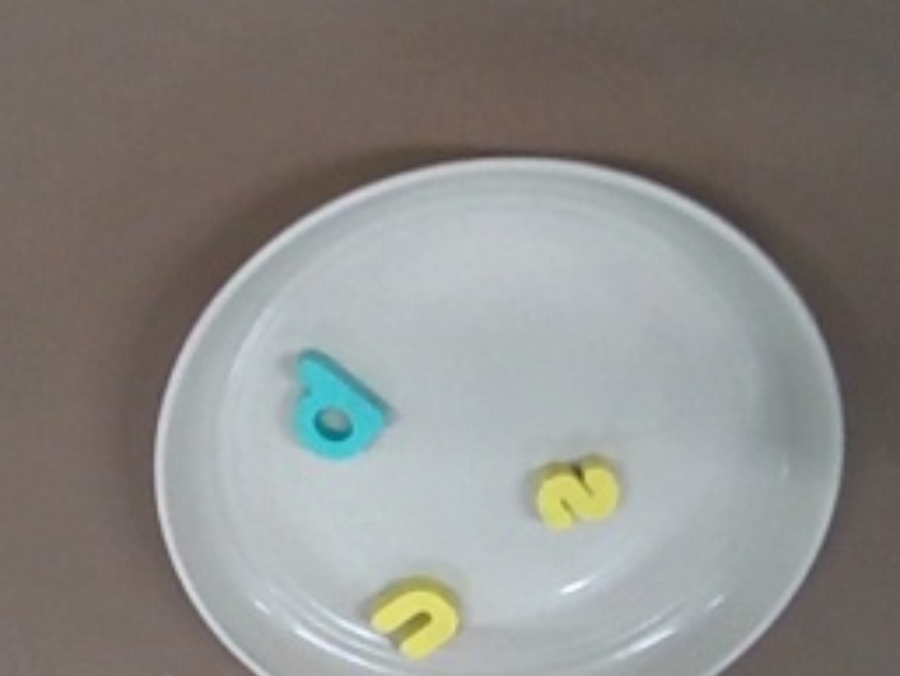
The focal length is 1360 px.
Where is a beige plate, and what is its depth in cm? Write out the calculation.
Position in the image: (495, 453)
Edges: (155, 453), (845, 453)
Size in the image = 845 - 155 = 690 px
True size ≈ 19.8 cm
Distance from the camera = focal length × true size / size in the image = 1360 × 19.8 / 690 = 39.0 cm
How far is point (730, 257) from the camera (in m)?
0.363
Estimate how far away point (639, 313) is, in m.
0.386
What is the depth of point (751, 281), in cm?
36.8
